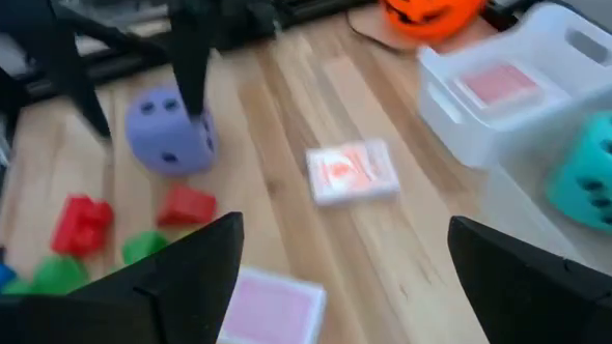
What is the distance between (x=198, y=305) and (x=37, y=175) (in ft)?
1.63

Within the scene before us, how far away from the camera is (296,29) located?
564 millimetres

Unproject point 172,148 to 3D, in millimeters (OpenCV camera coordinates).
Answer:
(-148, -26, 378)

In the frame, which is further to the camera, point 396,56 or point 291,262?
point 396,56

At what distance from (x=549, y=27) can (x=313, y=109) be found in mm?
308

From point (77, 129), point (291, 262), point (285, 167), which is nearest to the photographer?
point (291, 262)

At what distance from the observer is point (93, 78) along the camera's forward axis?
0.53 meters

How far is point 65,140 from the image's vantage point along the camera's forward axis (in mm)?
478

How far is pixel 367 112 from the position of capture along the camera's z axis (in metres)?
0.44

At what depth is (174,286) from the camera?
65 millimetres

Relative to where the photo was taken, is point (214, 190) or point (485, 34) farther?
point (485, 34)

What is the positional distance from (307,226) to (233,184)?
106 millimetres

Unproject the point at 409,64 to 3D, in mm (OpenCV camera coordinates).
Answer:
(151, -157, 486)

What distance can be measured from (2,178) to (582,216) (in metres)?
0.68

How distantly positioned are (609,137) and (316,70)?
0.35m

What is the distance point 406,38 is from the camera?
511 mm

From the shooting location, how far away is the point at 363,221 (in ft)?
1.18

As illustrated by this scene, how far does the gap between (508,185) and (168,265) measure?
0.940 ft

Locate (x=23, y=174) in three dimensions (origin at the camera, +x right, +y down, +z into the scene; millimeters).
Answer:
(-374, 3, 452)

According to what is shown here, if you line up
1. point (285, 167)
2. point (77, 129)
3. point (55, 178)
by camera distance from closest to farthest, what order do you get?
point (285, 167)
point (55, 178)
point (77, 129)

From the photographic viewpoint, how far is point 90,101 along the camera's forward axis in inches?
7.76

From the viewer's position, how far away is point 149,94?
390 millimetres

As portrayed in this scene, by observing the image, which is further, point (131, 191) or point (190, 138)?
point (131, 191)
